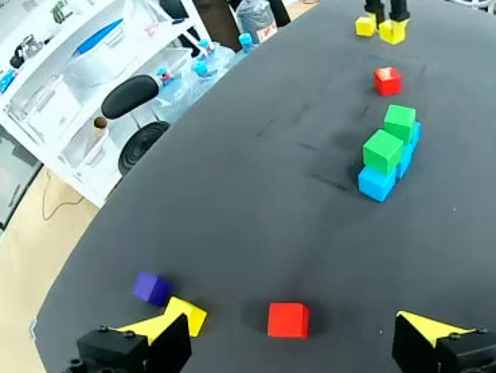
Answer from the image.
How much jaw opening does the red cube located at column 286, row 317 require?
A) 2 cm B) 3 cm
B) 3 cm
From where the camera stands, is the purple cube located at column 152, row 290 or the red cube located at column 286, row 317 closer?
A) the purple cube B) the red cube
B) the red cube
